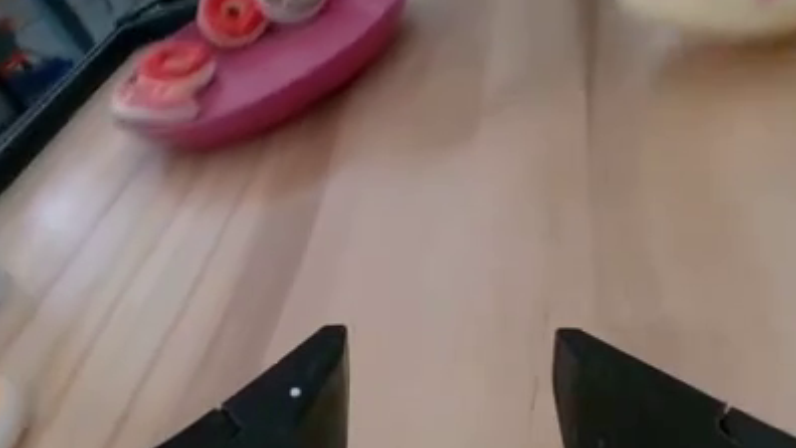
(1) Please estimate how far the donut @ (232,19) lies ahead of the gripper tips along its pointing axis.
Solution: 381 mm
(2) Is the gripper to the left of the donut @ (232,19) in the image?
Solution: No
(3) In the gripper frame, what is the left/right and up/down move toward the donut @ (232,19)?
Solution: Left: 125 mm / up: 52 mm
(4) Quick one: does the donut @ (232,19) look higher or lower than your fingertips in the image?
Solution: Higher
